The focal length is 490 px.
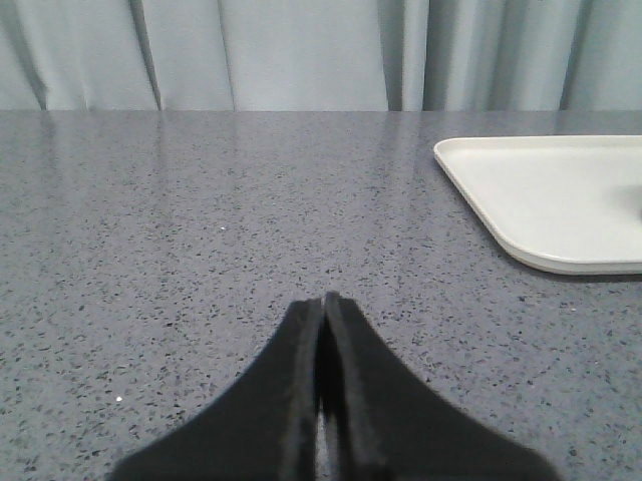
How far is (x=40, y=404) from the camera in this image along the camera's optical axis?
187 mm

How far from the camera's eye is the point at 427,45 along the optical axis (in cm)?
56.8

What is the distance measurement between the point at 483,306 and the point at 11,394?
207 mm

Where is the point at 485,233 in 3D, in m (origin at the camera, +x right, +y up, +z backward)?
(0.102, -0.010, -0.310)

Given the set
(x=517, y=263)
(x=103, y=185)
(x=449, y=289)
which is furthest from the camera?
(x=103, y=185)

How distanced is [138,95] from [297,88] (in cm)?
18.3

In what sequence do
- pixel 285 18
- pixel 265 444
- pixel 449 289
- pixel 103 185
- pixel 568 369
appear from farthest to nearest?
pixel 285 18 > pixel 103 185 > pixel 449 289 > pixel 568 369 > pixel 265 444

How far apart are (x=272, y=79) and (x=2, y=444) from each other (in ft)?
1.54

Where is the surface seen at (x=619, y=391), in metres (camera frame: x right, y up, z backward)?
(0.116, -0.068, -0.193)

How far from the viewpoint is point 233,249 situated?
0.29 m

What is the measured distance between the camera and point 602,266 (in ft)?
0.85

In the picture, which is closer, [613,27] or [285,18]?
[285,18]

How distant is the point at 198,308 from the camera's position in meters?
0.24

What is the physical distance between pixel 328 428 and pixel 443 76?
54.5cm

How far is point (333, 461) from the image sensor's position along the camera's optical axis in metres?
0.09

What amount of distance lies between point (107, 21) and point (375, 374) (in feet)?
1.84

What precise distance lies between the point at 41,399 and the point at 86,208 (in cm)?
17.8

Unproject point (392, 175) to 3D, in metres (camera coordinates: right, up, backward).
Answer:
(0.058, 0.034, -0.399)

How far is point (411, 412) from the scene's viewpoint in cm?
7.0

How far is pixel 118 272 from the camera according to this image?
269 mm

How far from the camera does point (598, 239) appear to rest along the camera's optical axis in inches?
11.85

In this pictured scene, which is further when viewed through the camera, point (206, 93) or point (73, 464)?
point (206, 93)

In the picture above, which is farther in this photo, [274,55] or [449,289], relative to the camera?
[274,55]
